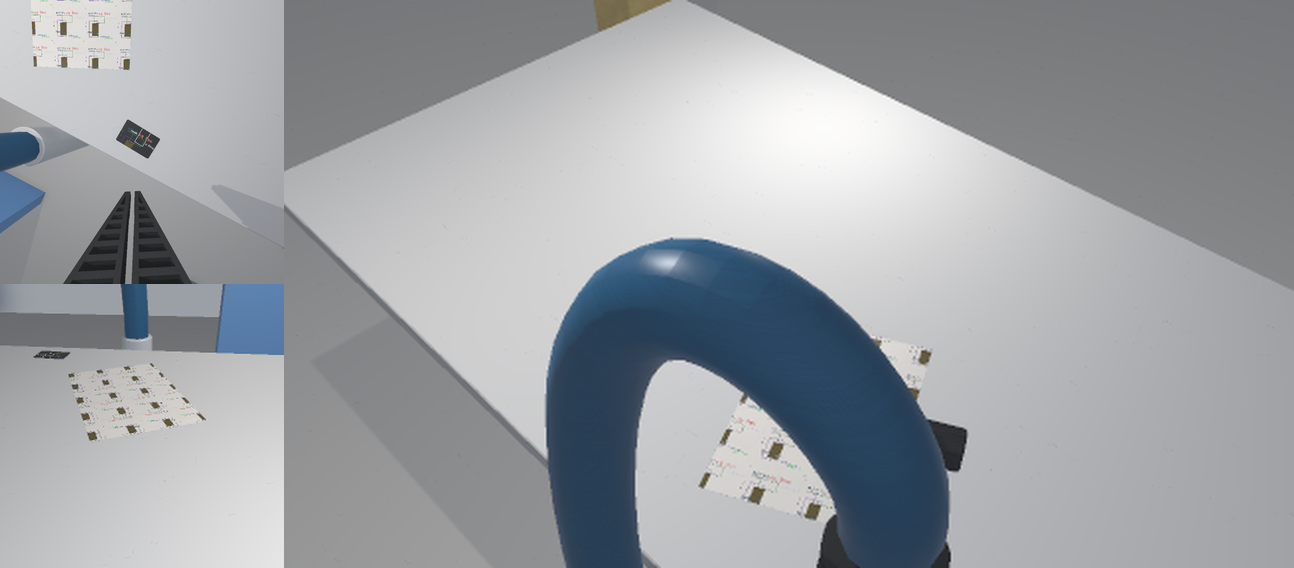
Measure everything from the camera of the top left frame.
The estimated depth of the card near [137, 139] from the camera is 31.7 cm.
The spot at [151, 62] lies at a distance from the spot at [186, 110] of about 12.6 cm.
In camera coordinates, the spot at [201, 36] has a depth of 28.5 cm.
